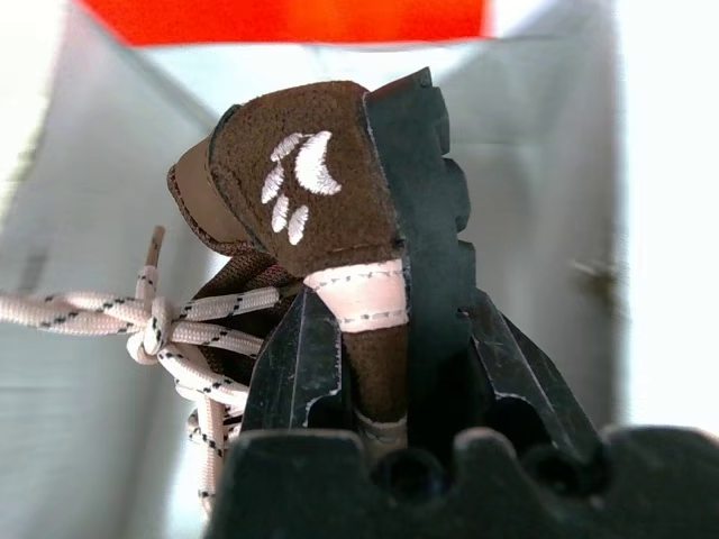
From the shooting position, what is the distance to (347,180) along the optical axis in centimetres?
6.7

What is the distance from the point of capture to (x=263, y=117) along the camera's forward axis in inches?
2.88

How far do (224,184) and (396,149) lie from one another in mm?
28

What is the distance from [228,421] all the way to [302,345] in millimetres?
54

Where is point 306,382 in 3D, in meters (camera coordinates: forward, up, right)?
(0.061, -0.016, -0.007)

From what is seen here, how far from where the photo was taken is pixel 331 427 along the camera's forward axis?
0.061m

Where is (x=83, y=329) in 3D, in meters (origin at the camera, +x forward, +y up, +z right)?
(0.097, -0.014, -0.060)

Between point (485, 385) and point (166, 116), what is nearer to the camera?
point (485, 385)

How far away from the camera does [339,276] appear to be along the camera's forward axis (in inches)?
2.55

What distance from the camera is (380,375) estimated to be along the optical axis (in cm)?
6.7

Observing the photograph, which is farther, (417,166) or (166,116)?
(166,116)

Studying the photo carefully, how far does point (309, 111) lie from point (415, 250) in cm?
2.8

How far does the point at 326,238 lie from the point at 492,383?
31mm

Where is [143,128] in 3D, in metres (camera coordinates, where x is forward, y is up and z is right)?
(0.199, 0.062, -0.095)

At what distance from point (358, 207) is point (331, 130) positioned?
0.044 feet

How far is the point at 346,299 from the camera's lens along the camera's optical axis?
0.214ft

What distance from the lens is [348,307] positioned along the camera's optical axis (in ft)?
0.215

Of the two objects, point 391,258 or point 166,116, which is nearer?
point 391,258

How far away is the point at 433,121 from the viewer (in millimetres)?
71

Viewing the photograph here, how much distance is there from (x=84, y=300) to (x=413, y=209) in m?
0.078

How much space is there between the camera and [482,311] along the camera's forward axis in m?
0.076
